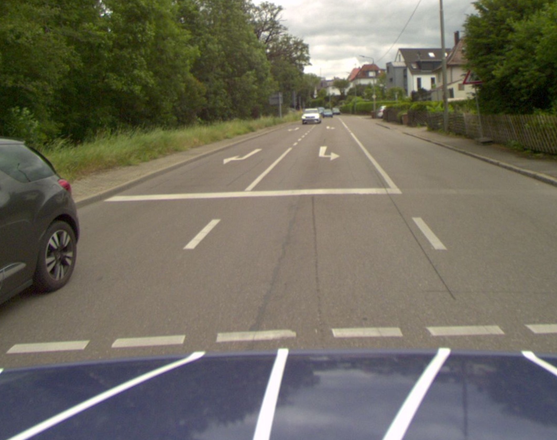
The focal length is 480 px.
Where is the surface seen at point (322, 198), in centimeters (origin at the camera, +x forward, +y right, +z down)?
(884, 81, -40)

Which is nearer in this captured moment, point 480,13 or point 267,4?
point 480,13

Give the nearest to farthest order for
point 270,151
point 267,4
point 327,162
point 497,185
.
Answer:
1. point 497,185
2. point 327,162
3. point 270,151
4. point 267,4

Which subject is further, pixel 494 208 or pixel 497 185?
pixel 497 185

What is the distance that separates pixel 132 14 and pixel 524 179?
2007cm

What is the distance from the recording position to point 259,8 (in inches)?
2894

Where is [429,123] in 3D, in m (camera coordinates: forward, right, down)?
(26.75, 8.69, -5.48)

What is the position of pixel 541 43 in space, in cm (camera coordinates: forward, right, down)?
(1087, 641, -421)

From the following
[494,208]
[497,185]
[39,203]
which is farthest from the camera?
[497,185]

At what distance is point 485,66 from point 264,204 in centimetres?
1074

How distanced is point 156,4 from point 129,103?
10.7 meters

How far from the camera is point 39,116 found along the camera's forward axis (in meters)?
17.3

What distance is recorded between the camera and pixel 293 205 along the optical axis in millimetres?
8354

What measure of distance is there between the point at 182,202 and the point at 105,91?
56.5ft

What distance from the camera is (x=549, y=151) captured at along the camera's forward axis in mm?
12090

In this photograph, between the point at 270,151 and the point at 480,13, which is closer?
the point at 480,13

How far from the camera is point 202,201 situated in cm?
919

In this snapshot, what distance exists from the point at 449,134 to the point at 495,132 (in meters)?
4.62

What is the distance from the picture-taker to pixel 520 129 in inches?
548

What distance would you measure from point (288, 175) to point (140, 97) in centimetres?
1762

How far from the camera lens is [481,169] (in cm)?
1203

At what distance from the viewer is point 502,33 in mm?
14287

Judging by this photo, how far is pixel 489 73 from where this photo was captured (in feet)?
48.3
